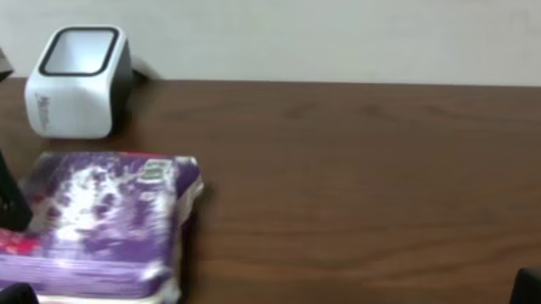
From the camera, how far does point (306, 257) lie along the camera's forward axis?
0.335 metres

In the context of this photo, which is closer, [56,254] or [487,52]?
[56,254]

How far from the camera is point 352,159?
0.445 m

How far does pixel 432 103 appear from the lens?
0.545 metres

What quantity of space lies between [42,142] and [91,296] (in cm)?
26.1

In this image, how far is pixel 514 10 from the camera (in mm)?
545

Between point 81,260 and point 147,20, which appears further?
point 147,20

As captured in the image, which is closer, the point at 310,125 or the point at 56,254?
the point at 56,254

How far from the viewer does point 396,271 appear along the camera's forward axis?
0.323m

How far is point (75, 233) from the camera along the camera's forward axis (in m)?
0.274

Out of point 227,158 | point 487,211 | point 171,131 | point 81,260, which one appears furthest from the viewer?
point 171,131

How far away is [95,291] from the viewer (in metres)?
0.264

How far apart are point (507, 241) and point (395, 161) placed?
0.411 ft

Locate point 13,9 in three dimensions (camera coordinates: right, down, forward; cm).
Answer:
(-31.9, -17.7, 57.0)

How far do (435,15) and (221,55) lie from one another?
0.263 m

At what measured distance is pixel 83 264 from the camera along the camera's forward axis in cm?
25.7

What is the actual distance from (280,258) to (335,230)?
5.2 centimetres

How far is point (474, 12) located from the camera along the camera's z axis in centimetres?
54.8

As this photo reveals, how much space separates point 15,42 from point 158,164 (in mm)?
394

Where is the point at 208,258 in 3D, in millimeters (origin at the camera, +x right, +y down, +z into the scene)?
(-44, 77, 334)

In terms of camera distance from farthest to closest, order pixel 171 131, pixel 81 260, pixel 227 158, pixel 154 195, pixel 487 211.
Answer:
1. pixel 171 131
2. pixel 227 158
3. pixel 487 211
4. pixel 154 195
5. pixel 81 260

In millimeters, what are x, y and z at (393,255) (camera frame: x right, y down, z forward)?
(89, 75, 337)

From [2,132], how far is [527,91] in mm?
612
